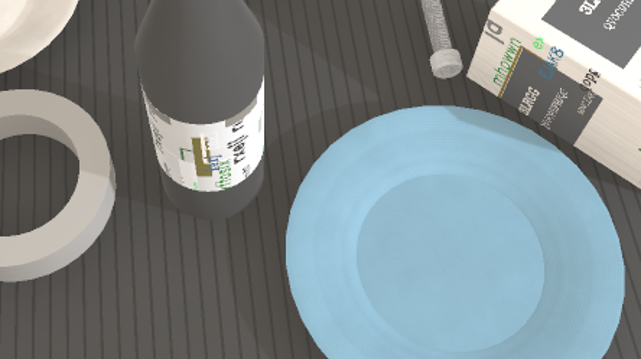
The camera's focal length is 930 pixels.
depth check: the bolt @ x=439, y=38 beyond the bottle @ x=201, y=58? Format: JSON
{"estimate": true}
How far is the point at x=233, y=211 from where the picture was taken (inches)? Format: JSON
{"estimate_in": 21.0}
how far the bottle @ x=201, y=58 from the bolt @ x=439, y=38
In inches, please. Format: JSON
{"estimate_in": 9.0}
